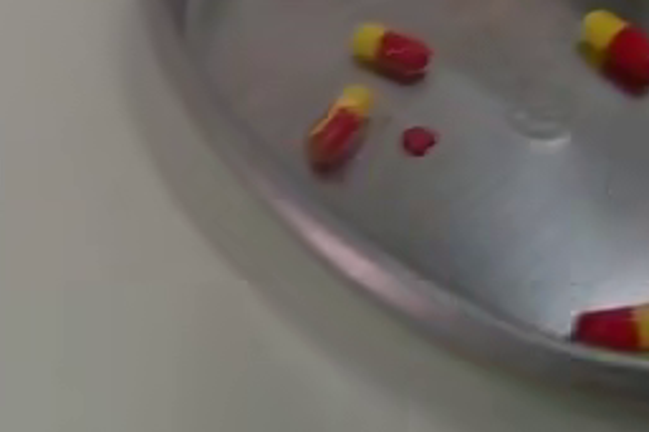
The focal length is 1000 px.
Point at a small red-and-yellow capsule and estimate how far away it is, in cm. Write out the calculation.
Position in the image: (339, 130)
Edges: (311, 166), (370, 96)
Size in pixels = √((370 − 311)² + (166 − 96)²) = 92 px
Actual size ≈ 2.0 cm
Distance from the camera = focal length × actual size / size in pixels = 1000 × 2.0 / 92 = 21.7 cm
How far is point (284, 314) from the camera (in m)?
0.191
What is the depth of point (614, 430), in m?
0.167
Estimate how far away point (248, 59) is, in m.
0.235
